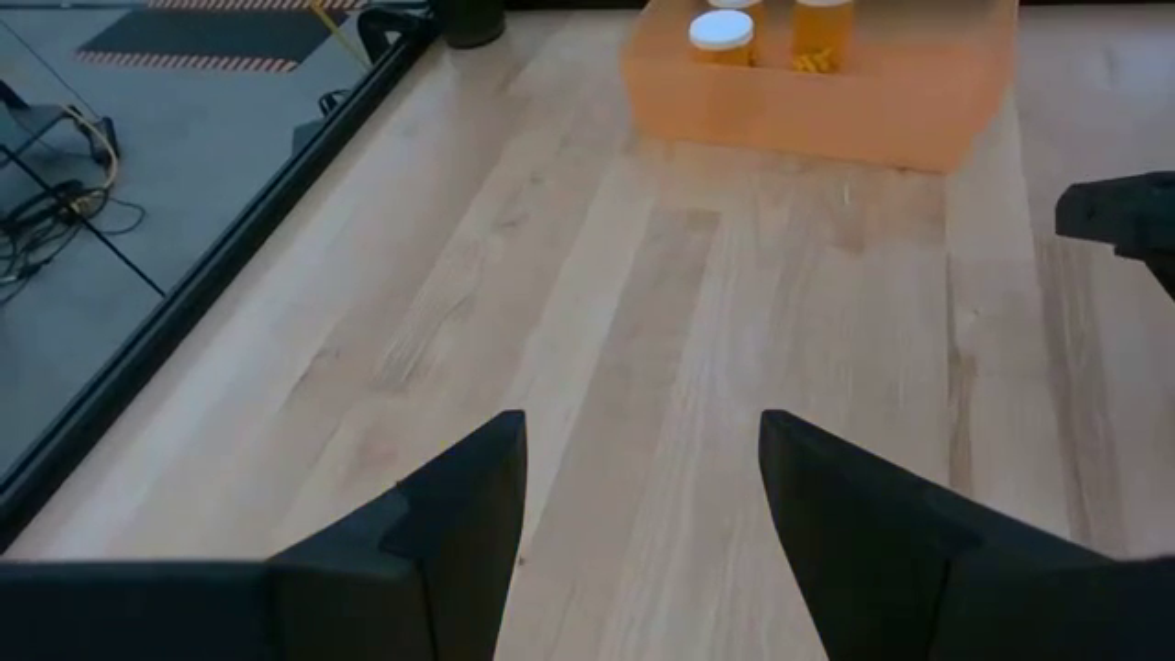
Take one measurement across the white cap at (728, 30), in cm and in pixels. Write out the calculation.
True span ≈ 4.4 cm
Edge pixels: (689, 30), (751, 30)
Span in the image = 751 - 689 = 62 px
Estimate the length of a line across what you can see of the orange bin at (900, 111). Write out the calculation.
True span ≈ 23.7 cm
Edge pixels: (626, 86), (1007, 86)
Span in the image = 1007 - 626 = 381 px
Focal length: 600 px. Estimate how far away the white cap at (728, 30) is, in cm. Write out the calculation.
Depth = focal length * true span / span in the image = 600 * 4.4 / 62 = 42.6 cm
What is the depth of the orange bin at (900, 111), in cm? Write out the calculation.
Depth = focal length * true span / span in the image = 600 * 23.7 / 381 = 37.3 cm
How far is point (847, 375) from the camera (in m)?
0.321
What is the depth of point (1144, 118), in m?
0.397
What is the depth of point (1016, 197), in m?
0.375
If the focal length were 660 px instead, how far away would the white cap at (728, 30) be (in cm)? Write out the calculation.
Depth = focal length * true span / span in the image = 660 * 4.4 / 62 = 46.8 cm
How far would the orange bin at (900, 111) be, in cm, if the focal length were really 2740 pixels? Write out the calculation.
Depth = focal length * true span / span in the image = 2740 * 23.7 / 381 = 170.4 cm
